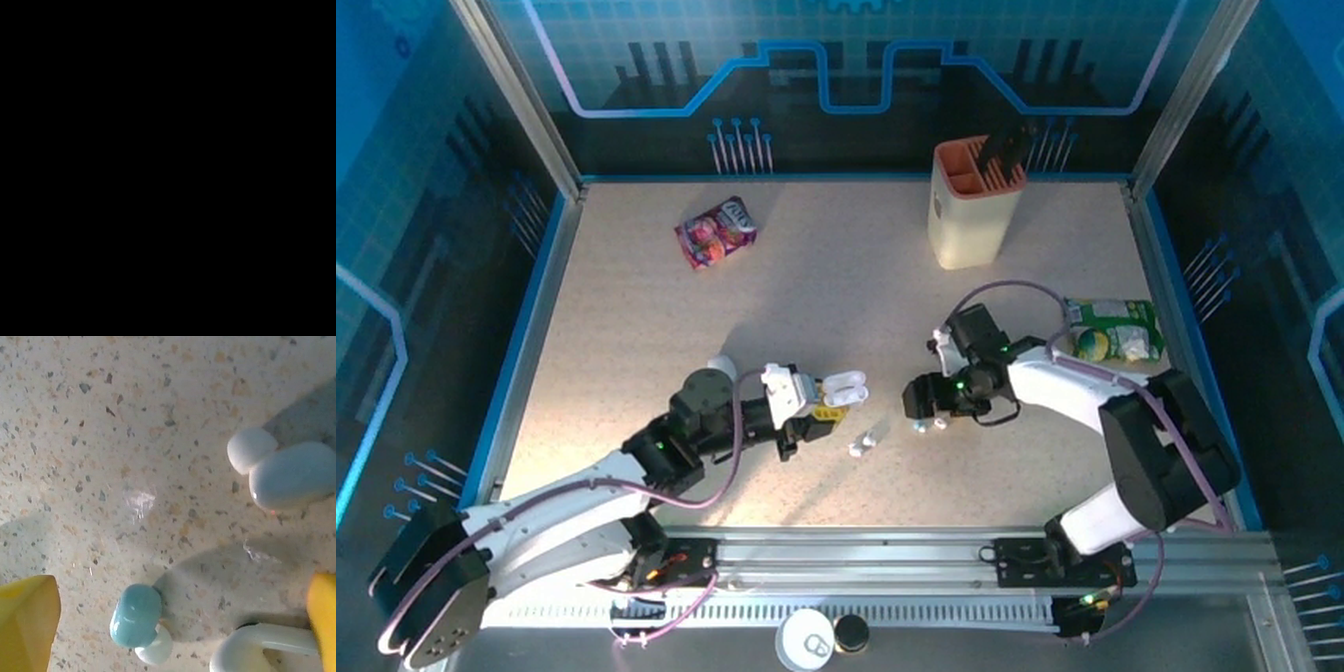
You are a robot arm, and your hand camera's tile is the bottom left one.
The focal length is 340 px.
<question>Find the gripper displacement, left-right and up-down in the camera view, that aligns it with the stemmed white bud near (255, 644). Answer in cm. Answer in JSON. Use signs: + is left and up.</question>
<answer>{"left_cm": -2.1, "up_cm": -1.7}</answer>
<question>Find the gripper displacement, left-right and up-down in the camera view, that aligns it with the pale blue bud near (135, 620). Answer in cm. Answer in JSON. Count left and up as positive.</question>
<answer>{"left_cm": 1.5, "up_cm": -1.7}</answer>
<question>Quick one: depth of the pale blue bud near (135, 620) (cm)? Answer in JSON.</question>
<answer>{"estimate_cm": 10.4}</answer>
